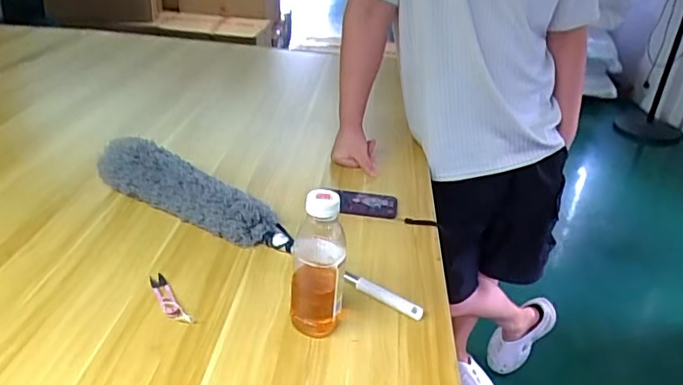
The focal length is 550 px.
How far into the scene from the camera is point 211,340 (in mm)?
714

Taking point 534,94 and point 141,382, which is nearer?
point 141,382

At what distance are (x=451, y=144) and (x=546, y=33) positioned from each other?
326 millimetres

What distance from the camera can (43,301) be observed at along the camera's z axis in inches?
29.70

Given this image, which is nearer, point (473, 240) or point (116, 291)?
point (116, 291)

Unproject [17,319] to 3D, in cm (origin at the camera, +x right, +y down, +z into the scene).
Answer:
(-42.6, 16.7, 72.4)

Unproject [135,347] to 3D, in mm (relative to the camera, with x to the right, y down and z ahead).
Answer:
(-260, 195, 696)

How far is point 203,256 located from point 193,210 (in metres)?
0.09

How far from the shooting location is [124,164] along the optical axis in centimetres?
95.8

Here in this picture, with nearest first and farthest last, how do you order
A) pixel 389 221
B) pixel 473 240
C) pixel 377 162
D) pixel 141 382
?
pixel 141 382, pixel 389 221, pixel 377 162, pixel 473 240

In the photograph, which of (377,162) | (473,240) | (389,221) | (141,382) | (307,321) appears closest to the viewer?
(141,382)

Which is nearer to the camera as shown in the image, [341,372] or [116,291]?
[341,372]

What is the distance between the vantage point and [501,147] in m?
1.25

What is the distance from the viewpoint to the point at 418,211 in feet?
4.14

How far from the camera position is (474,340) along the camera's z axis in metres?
1.65

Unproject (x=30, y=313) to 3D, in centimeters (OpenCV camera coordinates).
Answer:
(-41.5, 16.1, 73.4)

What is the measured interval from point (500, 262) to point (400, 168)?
407mm

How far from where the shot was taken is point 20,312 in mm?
733

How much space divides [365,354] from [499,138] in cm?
69.9

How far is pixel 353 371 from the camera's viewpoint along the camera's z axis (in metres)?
0.69

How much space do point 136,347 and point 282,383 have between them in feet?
0.64

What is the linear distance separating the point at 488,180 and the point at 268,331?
28.58 inches

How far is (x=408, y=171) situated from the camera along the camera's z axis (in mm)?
1241
